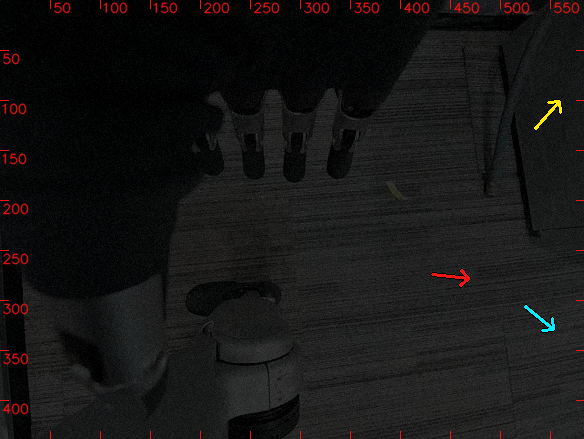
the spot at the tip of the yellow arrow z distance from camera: 594 mm.
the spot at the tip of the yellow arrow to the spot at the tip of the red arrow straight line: 417 mm.
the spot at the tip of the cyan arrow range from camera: 676 mm.
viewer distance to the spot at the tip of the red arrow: 675 mm.
